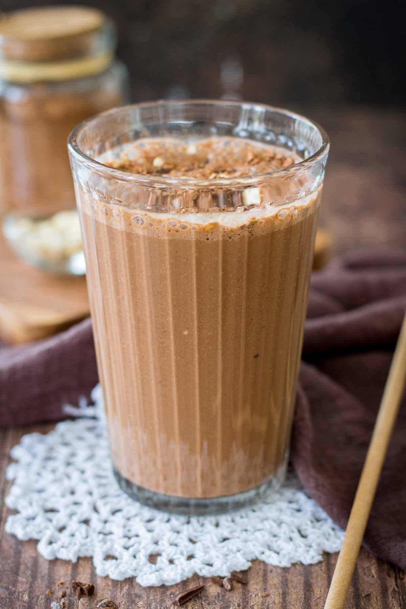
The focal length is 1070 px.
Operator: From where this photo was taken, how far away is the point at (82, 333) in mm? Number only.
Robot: 429
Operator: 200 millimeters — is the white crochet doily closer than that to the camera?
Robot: Nope
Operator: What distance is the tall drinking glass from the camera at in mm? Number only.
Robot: 337
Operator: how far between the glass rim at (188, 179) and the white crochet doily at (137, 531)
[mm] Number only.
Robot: 127
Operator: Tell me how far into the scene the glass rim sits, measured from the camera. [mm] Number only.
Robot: 319
